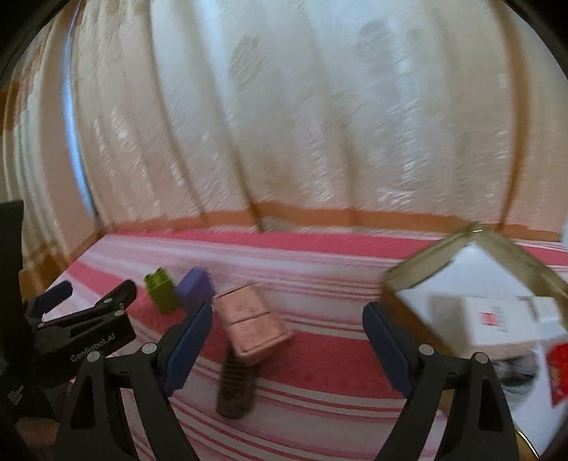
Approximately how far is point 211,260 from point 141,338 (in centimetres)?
15.2

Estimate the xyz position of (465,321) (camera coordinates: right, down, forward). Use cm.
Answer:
(11.3, 4.9, 9.6)

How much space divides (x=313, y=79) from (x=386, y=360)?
0.266 m

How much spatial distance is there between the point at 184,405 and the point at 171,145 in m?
0.337

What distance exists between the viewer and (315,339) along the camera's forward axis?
0.176 m

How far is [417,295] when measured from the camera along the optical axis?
0.187 m

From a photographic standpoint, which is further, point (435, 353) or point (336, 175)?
point (336, 175)

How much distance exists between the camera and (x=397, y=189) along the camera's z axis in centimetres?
26.2

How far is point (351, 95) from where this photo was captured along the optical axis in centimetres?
21.8

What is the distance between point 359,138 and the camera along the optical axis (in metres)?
0.245

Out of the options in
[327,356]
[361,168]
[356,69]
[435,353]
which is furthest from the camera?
[361,168]

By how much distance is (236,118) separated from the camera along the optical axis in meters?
0.287

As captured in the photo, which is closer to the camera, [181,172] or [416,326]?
[416,326]

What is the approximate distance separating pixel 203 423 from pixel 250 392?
0.157 ft

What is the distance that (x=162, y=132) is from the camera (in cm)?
26.7

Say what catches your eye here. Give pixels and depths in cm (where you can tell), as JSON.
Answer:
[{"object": "white box", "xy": [497, 319]}, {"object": "red brick", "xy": [559, 369]}, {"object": "blue block", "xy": [195, 289], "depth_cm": 20.1}, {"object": "open gold tin", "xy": [479, 248]}, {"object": "green brick", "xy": [162, 294], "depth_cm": 20.6}, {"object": "pink box", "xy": [249, 319], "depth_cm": 16.2}]

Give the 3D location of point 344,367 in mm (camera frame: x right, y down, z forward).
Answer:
(46, 97, 148)

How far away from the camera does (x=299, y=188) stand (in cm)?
29.7
